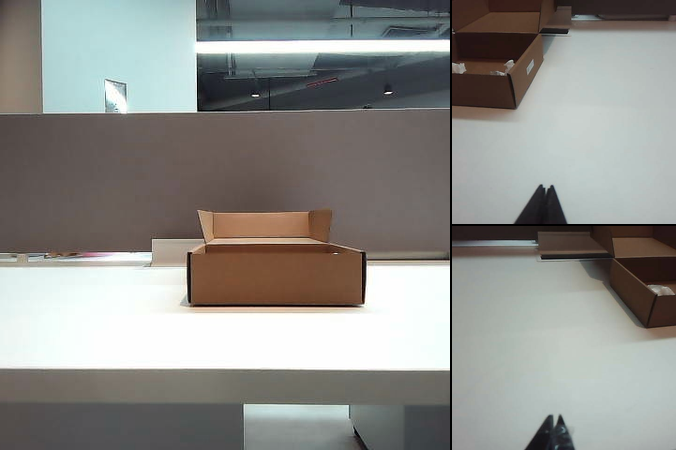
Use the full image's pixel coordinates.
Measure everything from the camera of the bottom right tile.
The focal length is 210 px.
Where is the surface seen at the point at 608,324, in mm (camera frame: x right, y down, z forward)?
(78, -24, 368)

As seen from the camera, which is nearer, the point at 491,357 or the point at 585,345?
the point at 491,357

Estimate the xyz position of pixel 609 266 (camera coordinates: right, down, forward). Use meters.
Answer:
(0.130, -0.204, 0.599)

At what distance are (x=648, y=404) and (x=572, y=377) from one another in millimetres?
95

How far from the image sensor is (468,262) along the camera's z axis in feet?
1.921

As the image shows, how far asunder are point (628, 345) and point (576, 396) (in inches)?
4.94

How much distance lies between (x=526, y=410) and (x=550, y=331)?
0.485 ft

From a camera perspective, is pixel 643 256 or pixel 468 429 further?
pixel 643 256

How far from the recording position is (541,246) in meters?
0.692

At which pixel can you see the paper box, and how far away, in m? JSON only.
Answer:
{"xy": [665, 310], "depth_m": 0.342}

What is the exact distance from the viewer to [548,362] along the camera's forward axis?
0.292 m

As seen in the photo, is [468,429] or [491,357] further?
[491,357]

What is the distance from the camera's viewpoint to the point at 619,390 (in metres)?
0.254

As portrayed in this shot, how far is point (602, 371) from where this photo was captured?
0.279m

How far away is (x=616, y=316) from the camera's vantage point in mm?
389

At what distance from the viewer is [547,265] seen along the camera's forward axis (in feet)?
1.928

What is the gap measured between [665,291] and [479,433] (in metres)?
0.381

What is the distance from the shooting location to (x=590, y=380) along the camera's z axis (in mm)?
267
